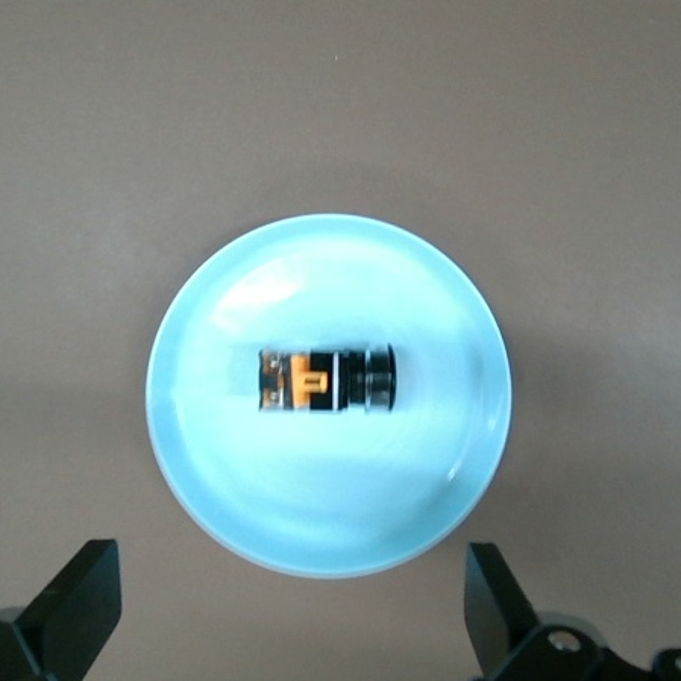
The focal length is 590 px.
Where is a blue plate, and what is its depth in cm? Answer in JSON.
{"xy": [313, 493], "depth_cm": 31.5}
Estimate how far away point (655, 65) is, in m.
0.303
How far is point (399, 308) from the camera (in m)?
0.305
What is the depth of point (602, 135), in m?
0.306
